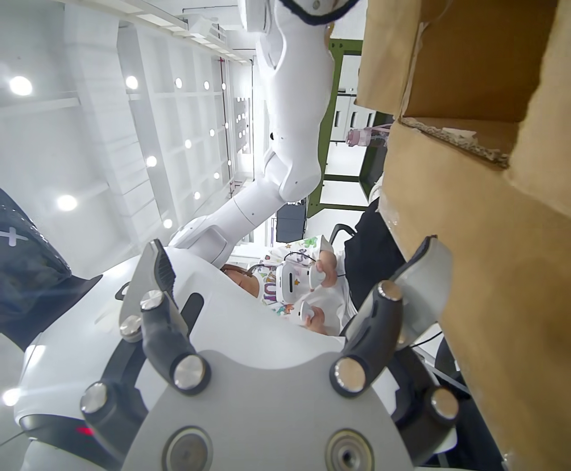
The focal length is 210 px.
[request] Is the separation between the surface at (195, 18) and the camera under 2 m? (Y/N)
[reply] N
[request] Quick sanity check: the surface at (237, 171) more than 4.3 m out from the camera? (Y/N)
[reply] Y
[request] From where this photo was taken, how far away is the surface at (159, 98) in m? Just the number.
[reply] 4.62
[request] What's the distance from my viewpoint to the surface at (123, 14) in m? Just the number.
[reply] 3.55
